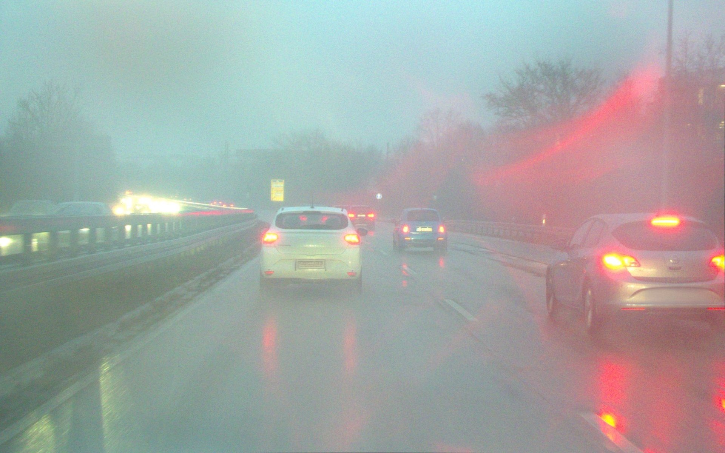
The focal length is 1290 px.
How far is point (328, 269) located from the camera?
2044 centimetres

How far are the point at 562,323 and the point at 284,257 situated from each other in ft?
23.2

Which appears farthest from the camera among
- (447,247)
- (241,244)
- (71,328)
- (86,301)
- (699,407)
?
(447,247)

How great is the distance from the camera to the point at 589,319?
47.1 ft

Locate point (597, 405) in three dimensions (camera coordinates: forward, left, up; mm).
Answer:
(14199, -2603, -2001)

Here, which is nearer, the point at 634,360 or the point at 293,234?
the point at 634,360

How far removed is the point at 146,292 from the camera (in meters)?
20.7

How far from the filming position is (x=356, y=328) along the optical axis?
20521 mm

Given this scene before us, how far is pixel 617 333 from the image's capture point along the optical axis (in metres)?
14.4

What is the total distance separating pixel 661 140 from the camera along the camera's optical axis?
1423 cm

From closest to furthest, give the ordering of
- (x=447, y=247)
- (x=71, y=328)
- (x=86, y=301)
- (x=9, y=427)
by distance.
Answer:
(x=9, y=427) < (x=71, y=328) < (x=86, y=301) < (x=447, y=247)

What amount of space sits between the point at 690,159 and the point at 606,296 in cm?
174

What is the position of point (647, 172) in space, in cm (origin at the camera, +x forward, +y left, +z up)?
(1430, -318, 54)

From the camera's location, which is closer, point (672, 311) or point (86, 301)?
point (672, 311)

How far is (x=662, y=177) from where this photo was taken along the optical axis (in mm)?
14294

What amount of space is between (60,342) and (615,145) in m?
6.31

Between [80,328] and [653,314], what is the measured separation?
255 inches

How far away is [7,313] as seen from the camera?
14.0 m

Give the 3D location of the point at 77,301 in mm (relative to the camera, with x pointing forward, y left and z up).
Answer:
(17751, 3879, -1090)

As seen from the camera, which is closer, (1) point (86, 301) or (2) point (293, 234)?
(1) point (86, 301)

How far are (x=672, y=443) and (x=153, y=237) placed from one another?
13.1 m

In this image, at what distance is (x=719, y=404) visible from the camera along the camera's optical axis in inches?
551

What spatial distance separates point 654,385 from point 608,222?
5.99 feet
